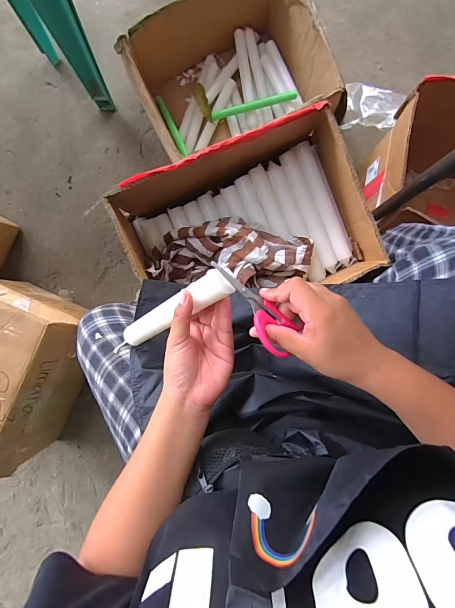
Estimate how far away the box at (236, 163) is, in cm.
53.6
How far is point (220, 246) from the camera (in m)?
0.529
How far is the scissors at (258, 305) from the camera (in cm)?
32.0
